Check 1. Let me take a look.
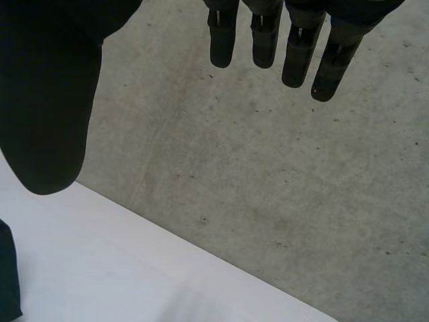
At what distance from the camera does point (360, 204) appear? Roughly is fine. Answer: ~627 mm
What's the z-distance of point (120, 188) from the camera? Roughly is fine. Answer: ~754 mm
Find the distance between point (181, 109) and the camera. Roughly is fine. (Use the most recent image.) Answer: ~699 mm
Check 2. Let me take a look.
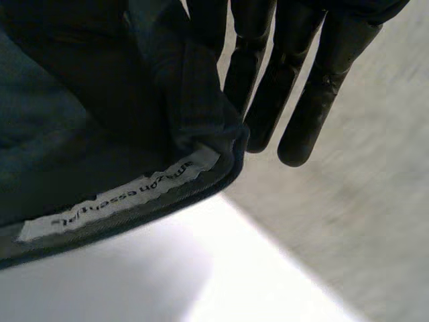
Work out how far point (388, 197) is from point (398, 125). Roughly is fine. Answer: ~124 mm
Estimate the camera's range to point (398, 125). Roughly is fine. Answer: ~437 mm
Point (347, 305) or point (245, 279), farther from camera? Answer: point (347, 305)
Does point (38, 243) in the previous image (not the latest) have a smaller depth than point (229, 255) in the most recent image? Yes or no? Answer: no
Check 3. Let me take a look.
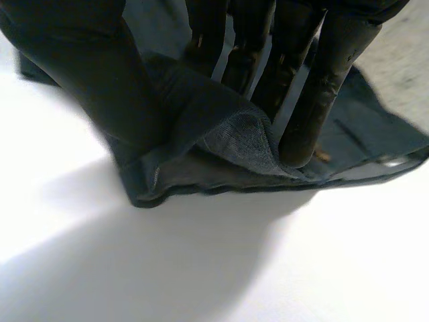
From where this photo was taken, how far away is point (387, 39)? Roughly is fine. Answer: ~546 mm
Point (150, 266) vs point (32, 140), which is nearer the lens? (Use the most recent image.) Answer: point (150, 266)
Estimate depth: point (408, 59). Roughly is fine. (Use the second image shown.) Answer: ~424 mm
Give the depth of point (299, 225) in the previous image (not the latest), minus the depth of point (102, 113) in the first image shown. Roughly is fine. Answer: -239 mm
